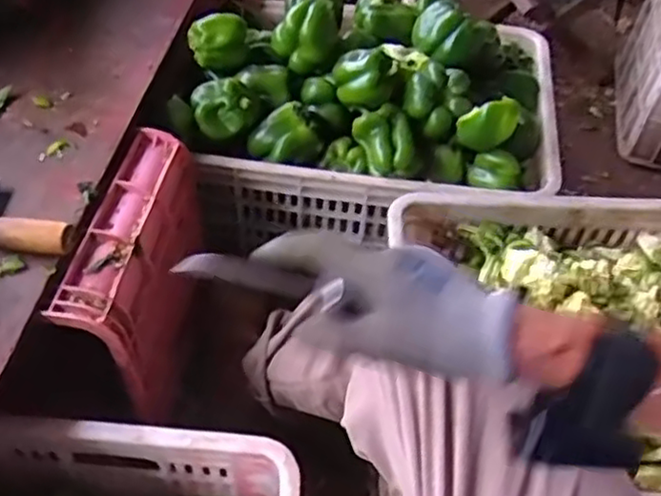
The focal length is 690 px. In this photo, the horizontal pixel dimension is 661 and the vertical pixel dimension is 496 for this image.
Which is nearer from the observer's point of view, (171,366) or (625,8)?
(171,366)

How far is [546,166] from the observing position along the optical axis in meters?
0.88

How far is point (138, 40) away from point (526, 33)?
1.796 ft

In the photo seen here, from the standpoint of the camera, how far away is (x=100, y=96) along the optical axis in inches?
31.38

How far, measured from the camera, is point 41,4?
2.762ft

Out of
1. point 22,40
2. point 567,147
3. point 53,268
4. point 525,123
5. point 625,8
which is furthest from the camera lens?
point 625,8

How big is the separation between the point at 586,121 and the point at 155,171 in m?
0.93

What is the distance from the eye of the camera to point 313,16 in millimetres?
859

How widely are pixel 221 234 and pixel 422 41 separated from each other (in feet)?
1.21

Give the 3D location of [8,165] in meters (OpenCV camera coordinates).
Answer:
(-0.357, -0.092, 0.730)

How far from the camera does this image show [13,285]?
613 millimetres

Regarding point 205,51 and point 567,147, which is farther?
point 567,147

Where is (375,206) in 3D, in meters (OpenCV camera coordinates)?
(0.053, -0.051, 0.861)

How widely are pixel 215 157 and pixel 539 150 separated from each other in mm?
407

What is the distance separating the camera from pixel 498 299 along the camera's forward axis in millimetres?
399

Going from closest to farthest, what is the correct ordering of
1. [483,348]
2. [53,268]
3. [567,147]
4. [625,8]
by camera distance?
[483,348], [53,268], [567,147], [625,8]

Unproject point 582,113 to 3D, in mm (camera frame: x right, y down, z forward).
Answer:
(476, -257, 1379)

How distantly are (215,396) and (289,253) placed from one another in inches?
19.50

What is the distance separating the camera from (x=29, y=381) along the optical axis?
85.4 cm

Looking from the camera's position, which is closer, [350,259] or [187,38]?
[350,259]

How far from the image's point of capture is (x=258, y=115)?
853 mm

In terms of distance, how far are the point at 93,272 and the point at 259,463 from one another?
0.24 metres

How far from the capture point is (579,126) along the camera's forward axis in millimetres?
1356
